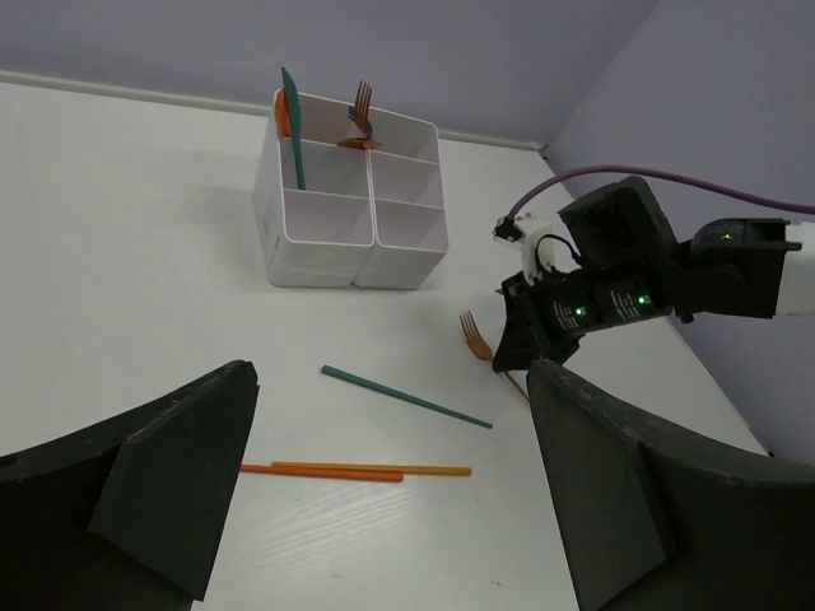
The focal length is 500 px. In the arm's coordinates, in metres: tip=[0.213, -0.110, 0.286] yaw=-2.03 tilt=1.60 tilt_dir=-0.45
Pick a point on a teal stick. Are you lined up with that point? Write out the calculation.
Teal stick: pixel (326, 369)
Where the gripper would land, going straight down: (236, 581)
Error right in the image ≈ 0.044 m
Error up in the image ≈ 0.188 m
Image right, in the arm's axes = (cos(yaw), sin(yaw)) = (cos(-2.03), sin(-2.03)) = (-0.443, -0.896)
Image up, in the arm's axes = (-sin(yaw), cos(yaw)) = (0.896, -0.443)
Move = error right × image right + error up × image up = 0.044 × (-0.443, -0.896) + 0.188 × (0.896, -0.443) = (0.149, -0.123) m
Goal = tip + move = (0.213, -0.110) + (0.149, -0.123) = (0.362, -0.233) m
Length of the move = √(0.149² + (-0.123)²) = 0.193 m
Lined up (within 0.02 m)? 0.193 ≥ 0.02, so no
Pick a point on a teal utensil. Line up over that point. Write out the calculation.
Teal utensil: pixel (289, 88)
Where the gripper would land, going straight down: (236, 581)
Error right in the image ≈ -0.060 m (measured parallel to the ground, though from here the point appears right of the landing spot)
Error up in the image ≈ 0.380 m
Image right, in the arm's axes = (cos(yaw), sin(yaw)) = (cos(-2.03), sin(-2.03)) = (-0.443, -0.896)
Image up, in the arm's axes = (-sin(yaw), cos(yaw)) = (0.896, -0.443)
Move = error right × image right + error up × image up = -0.060 × (-0.443, -0.896) + 0.380 × (0.896, -0.443) = (0.367, -0.115) m
Goal = tip + move = (0.213, -0.110) + (0.367, -0.115) = (0.580, -0.225) m
Length of the move = √(0.367² + (-0.115)²) = 0.385 m
Lined up before the move (within 0.02 m)? 0.385 ≥ 0.02, so no
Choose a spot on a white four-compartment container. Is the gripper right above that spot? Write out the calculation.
White four-compartment container: pixel (366, 225)
Where the gripper would land, going straight down: (236, 581)
Error right in the image ≈ 0.050 m
Error up in the image ≈ 0.327 m
Image right, in the arm's axes = (cos(yaw), sin(yaw)) = (cos(-2.03), sin(-2.03)) = (-0.443, -0.896)
Image up, in the arm's axes = (-sin(yaw), cos(yaw)) = (0.896, -0.443)
Move = error right × image right + error up × image up = 0.050 × (-0.443, -0.896) + 0.327 × (0.896, -0.443) = (0.271, -0.190) m
Goal = tip + move = (0.213, -0.110) + (0.271, -0.190) = (0.484, -0.300) m
Length of the move = √(0.271² + (-0.190)²) = 0.331 m
Lined up (within 0.02 m)? 0.331 ≥ 0.02, so no
